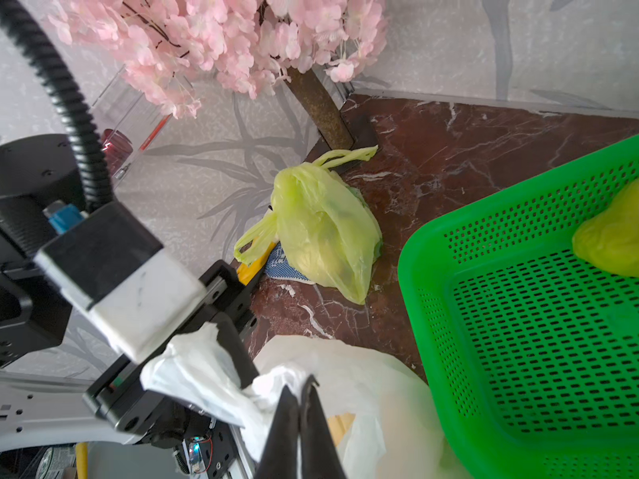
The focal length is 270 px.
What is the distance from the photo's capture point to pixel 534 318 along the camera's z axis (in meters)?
0.344

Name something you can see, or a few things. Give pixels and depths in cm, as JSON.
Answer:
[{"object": "yellow-green bag", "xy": [320, 232], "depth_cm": 42.4}, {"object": "blossom tree", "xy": [320, 108], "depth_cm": 54.2}]

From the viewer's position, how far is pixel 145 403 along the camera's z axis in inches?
5.26

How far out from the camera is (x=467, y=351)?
1.195 feet

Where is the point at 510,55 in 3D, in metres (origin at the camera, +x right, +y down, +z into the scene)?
(0.296, -0.268, 0.450)

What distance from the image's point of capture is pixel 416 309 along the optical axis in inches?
12.82

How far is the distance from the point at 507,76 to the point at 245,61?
43.0cm

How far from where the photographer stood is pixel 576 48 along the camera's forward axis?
0.392m

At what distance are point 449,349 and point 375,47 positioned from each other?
368 mm

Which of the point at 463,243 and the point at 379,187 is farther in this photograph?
the point at 379,187

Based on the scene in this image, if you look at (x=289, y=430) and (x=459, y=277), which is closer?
(x=289, y=430)

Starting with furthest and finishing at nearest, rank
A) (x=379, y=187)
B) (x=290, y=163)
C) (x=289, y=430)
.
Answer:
(x=290, y=163)
(x=379, y=187)
(x=289, y=430)

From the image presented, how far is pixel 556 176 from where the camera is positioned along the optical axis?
313mm

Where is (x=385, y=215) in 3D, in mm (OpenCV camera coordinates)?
(121, -42, 518)

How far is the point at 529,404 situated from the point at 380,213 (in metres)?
0.323

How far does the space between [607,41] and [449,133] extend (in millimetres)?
199

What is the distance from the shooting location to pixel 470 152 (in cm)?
48.6

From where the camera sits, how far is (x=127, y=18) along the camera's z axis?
1.058 feet
